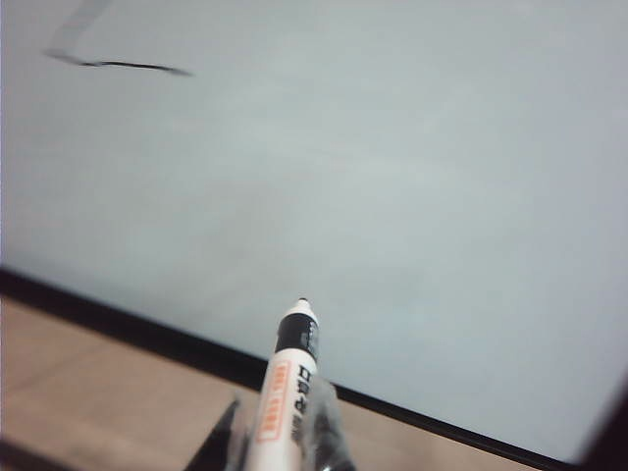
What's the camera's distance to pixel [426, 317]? ~345 mm
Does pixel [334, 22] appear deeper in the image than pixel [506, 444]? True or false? False
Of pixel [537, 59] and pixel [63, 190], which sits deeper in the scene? Pixel [63, 190]
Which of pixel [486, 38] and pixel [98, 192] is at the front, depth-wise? Pixel [486, 38]
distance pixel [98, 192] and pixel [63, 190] ~47 mm
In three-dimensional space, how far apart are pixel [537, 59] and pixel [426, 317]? ~192 mm
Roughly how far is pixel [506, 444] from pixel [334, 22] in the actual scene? ~354 mm
